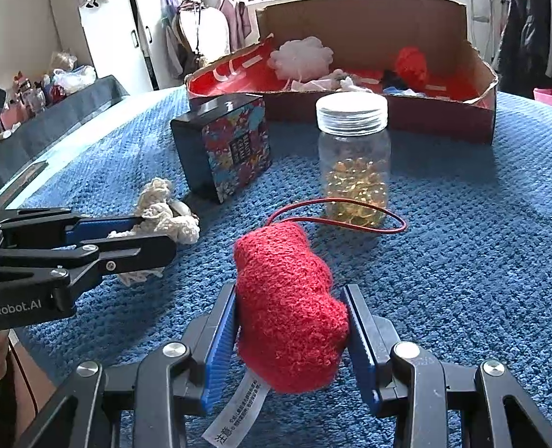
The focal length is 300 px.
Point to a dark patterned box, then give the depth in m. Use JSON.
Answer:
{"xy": [225, 145], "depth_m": 0.212}

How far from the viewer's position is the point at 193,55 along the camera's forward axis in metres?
1.648

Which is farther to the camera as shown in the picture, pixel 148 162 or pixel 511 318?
pixel 148 162

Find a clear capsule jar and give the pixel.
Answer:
[355, 159]

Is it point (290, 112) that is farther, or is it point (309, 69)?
point (309, 69)

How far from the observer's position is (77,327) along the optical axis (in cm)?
15.4

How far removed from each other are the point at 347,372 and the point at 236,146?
173mm

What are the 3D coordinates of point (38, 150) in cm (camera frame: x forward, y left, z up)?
(103.7, 111.6, 33.2)

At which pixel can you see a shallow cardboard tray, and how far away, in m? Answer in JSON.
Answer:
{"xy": [441, 115], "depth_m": 0.234}

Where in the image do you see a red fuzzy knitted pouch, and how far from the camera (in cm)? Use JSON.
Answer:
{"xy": [285, 300], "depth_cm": 10.0}

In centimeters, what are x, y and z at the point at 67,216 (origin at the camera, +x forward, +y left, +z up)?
(15.9, 13.5, 0.4)

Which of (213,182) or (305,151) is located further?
(305,151)

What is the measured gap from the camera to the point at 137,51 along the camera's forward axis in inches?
59.86

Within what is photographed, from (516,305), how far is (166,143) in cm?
38.4

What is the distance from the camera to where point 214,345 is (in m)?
0.083

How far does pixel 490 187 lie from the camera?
0.626 ft

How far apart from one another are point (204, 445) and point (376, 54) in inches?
21.74

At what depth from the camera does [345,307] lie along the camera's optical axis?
104 mm

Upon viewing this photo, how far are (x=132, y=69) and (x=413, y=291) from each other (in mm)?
1976

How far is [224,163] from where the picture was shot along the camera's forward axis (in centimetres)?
21.9

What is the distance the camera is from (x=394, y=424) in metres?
0.096
